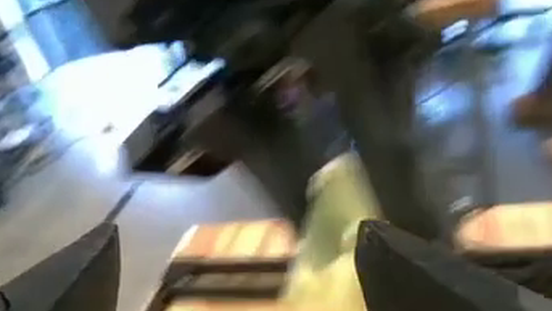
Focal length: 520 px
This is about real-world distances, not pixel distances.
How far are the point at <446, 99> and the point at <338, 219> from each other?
Approx. 107.6 inches.
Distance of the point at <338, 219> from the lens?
Approx. 7.2 inches.
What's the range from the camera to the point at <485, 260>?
Approx. 28.4 inches.
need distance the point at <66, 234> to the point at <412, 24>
Approx. 112.1 inches.
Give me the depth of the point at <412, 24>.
Approx. 7.4 inches.
